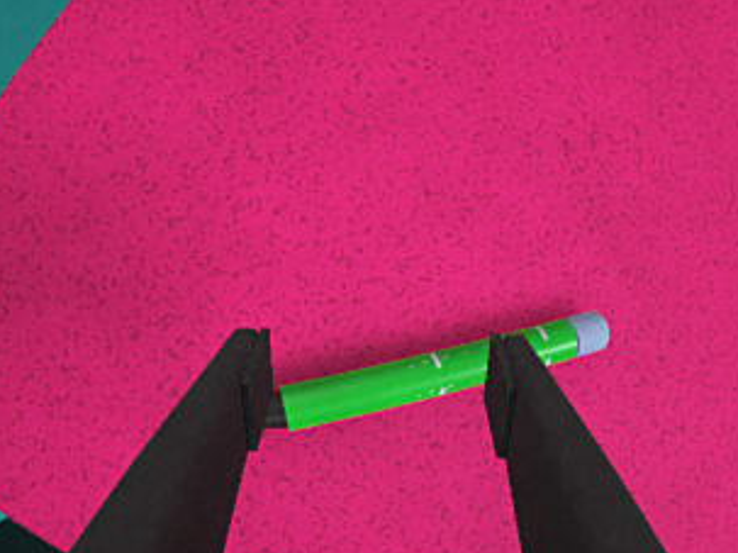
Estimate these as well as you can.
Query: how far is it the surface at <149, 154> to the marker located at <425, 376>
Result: Approximately 10.3 centimeters
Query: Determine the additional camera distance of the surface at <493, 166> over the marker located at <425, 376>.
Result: Approximately 2.7 centimeters
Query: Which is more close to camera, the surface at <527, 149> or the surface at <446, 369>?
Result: The surface at <446, 369>
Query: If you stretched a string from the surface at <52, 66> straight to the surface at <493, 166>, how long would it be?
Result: Approximately 14.6 centimeters
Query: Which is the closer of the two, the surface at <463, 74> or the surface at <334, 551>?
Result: The surface at <334, 551>
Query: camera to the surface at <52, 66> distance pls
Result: Approximately 17.7 centimeters
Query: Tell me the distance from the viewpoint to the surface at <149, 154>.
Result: Approximately 17.9 centimeters
